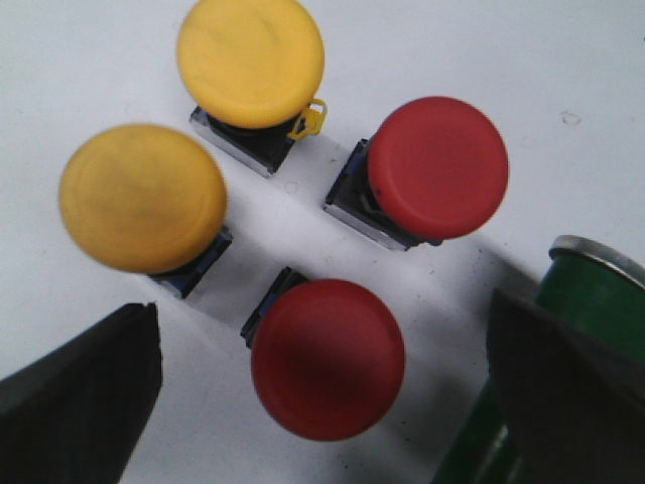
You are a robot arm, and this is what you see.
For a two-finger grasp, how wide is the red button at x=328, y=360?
3.8 centimeters
